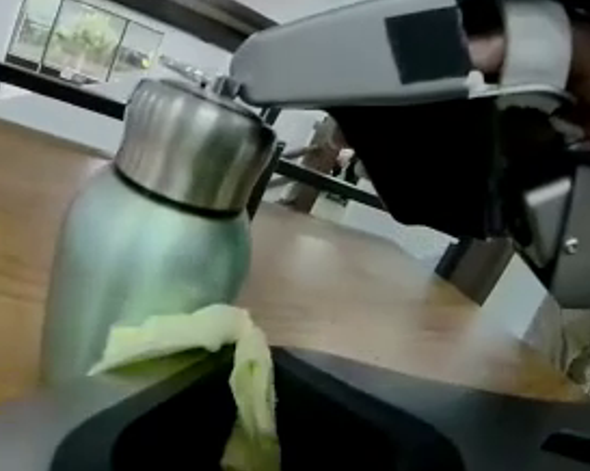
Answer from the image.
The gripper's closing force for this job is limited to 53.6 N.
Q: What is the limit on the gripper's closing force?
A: The gripper's closing force is limited to 53.6 N.
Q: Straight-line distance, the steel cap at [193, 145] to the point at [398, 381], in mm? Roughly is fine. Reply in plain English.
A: That's roughly 89 millimetres.
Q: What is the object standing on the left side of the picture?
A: A bottle with a metal lid
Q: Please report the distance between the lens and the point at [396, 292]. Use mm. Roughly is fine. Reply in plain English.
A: It's about 466 millimetres away.
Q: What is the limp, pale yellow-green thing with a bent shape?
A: It looks like a soft, folded strip of pale yellow-green material, possibly a leaf or a piece of cloth.
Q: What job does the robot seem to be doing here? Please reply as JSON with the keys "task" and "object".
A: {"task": "handling or opening a bottle on a table", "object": "metallic green bottle"}
